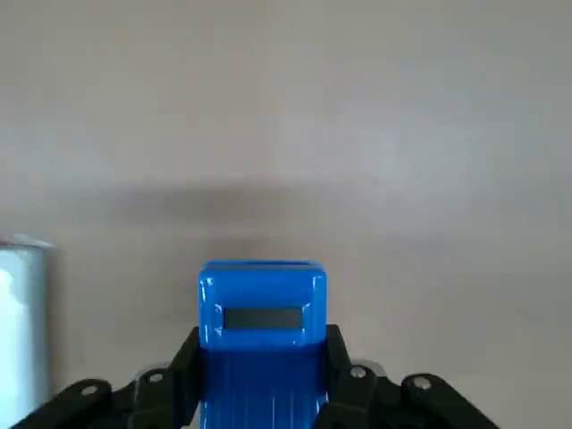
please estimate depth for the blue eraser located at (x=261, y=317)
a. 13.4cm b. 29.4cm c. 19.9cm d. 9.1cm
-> a.
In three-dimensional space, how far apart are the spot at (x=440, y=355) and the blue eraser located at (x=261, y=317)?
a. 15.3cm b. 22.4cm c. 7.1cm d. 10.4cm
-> b.
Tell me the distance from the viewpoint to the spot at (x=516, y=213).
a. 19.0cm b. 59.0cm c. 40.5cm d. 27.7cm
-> d.
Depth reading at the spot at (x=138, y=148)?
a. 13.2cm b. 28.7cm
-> b.
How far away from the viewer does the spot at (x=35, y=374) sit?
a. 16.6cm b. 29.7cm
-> b.
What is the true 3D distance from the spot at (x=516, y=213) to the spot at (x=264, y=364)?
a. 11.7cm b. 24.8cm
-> b.
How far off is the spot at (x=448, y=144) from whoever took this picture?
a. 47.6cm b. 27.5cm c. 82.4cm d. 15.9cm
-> b.
